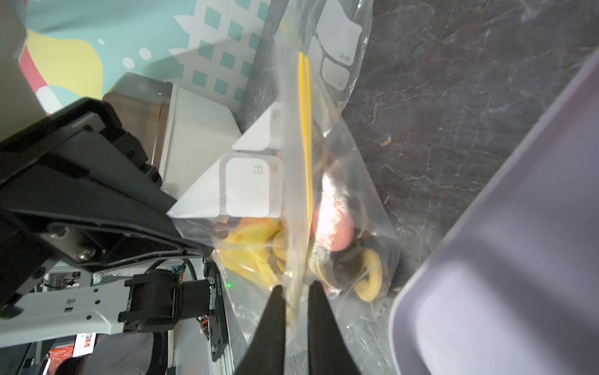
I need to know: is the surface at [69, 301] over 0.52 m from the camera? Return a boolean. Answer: false
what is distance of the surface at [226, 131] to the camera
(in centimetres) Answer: Around 41.1 cm.
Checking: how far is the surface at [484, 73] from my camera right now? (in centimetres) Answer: 11.2 cm from the camera.
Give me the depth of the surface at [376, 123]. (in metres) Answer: Somewhere near 0.166 m.
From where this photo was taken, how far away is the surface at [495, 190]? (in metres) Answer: Roughly 0.100 m.
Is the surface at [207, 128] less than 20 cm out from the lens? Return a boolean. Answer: false
